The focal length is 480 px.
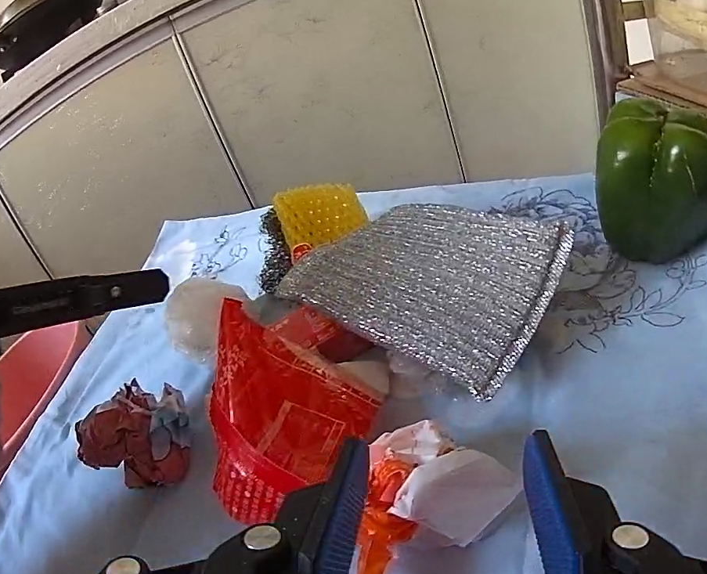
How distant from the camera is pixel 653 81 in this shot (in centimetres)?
34.6

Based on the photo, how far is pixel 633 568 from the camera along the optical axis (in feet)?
0.200

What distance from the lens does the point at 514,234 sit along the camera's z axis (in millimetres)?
210

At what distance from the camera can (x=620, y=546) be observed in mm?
66

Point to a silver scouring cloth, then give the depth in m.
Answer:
(436,292), 0.215 m

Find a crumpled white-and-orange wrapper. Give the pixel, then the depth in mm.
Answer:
(444, 496), 147 mm

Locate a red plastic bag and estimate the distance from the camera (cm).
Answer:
(279,402), 19.5 cm

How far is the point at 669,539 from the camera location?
0.413 ft

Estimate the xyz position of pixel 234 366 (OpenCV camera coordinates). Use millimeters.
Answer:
(-50, 32, 195)

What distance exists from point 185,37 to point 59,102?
0.228 meters

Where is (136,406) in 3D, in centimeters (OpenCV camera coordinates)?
(-12.1, 6.2, 24.1)

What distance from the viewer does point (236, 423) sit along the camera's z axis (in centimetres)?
18.0

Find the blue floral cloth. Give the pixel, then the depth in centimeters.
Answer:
(679, 433), 15.6 centimeters

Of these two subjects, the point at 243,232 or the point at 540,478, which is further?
the point at 243,232

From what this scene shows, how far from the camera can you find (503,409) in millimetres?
204

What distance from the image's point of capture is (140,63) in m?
0.655

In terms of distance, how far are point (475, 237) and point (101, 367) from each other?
0.318m

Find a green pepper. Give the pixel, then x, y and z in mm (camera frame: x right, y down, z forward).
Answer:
[663, 190], at (147, -50, 195)

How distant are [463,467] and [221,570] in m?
0.098

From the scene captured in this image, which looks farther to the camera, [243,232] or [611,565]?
[243,232]

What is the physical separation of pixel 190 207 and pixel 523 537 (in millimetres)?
764
